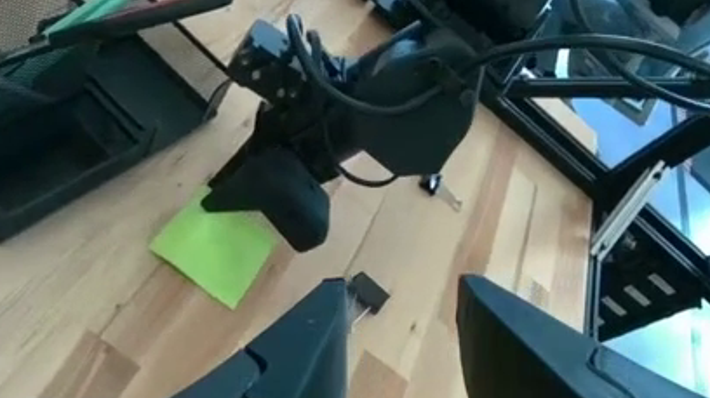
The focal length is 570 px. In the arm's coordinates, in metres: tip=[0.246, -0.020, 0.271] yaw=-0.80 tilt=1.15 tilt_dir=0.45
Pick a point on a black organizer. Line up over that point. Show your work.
Black organizer: pixel (14, 152)
Where the gripper would land: below the picture
Gap right in the picture: about -0.099 m
Gap up in the picture: about 0.211 m
Picture right, in the arm's axes = (cos(yaw), sin(yaw)) = (cos(-0.80), sin(-0.80)) = (0.697, -0.717)
Picture up, in the arm's axes = (-sin(yaw), cos(yaw)) = (0.717, 0.697)
Move = gap right * picture right + gap up * picture up = -0.099 * (0.697, -0.717) + 0.211 * (0.717, 0.697) = (0.082, 0.218) m
Goal = tip + move = (0.246, -0.020) + (0.082, 0.218) = (0.328, 0.198) m
Distance to move = sqrt(0.082^2 + 0.218^2) = 0.233 m
Lined up before moving (within 0.02 m)? 0.233 >= 0.02, so no
